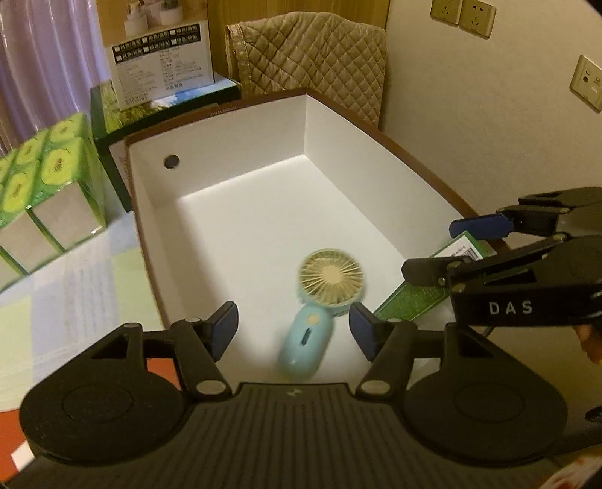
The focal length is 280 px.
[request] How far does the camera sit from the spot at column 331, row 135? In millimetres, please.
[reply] 346 millimetres, roughly.
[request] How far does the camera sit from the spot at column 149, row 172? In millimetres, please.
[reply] 307 millimetres, roughly.
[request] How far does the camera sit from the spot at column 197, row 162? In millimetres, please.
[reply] 339 millimetres, roughly.
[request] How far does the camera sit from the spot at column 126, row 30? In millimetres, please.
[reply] 210 millimetres, roughly.
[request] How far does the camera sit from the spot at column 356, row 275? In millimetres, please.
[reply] 261 millimetres, roughly.
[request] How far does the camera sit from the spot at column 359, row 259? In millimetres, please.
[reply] 312 millimetres, roughly.
